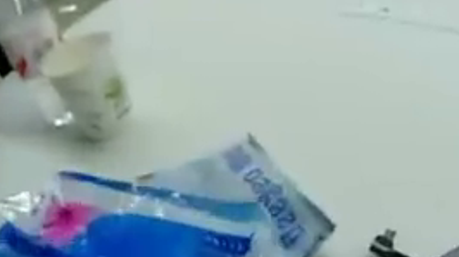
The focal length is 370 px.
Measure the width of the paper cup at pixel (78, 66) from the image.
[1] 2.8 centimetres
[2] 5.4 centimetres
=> 2
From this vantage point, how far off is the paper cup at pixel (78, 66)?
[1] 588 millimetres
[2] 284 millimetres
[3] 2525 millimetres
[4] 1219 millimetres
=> 2
